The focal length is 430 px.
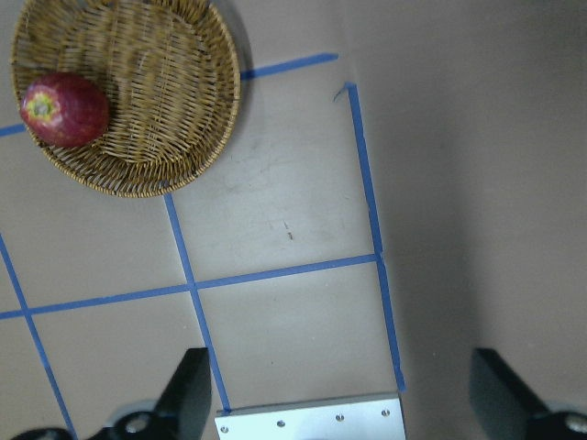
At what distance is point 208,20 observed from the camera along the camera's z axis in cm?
43.4

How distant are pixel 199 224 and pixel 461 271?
1.036 ft

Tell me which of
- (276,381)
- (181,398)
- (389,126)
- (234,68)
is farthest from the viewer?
(276,381)

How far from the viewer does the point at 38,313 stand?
0.570 metres

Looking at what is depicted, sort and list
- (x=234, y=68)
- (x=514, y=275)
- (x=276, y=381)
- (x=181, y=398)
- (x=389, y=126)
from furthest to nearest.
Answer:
1. (x=276, y=381)
2. (x=514, y=275)
3. (x=389, y=126)
4. (x=234, y=68)
5. (x=181, y=398)

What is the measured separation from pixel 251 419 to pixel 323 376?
11.2cm

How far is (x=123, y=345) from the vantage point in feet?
1.871

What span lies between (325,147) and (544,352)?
36.3 centimetres

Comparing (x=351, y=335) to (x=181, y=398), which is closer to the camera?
(x=181, y=398)

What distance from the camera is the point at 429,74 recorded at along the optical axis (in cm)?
45.1

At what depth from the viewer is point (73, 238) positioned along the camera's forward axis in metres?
0.536

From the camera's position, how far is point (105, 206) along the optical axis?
52.1cm

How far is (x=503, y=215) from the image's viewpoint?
0.483 m

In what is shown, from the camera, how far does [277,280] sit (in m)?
0.525

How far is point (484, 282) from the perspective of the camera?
503 millimetres

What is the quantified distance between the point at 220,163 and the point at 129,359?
299mm

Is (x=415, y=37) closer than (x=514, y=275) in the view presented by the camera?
Yes

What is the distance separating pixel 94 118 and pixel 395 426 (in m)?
0.507

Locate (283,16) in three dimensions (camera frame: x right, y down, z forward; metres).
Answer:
(-0.018, -0.213, 0.448)

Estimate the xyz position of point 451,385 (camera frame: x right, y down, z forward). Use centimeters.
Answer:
(18.9, 20.8, 53.9)

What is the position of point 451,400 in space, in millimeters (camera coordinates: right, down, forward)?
(191, 229, 543)

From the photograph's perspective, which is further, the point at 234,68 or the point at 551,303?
the point at 551,303

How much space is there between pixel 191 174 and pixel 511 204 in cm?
35.6
